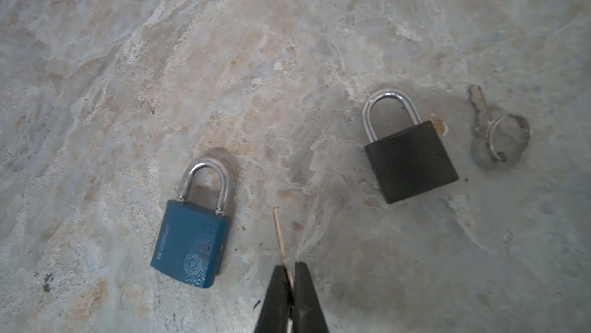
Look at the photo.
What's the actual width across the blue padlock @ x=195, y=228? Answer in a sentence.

The blue padlock @ x=195, y=228 is approximately 36 millimeters in width.

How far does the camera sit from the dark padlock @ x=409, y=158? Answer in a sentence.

In this image, the depth of the dark padlock @ x=409, y=158 is roughly 107 millimeters.

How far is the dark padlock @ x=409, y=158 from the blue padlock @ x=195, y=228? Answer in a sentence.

The real-world distance between the dark padlock @ x=409, y=158 and the blue padlock @ x=195, y=228 is approximately 114 millimeters.

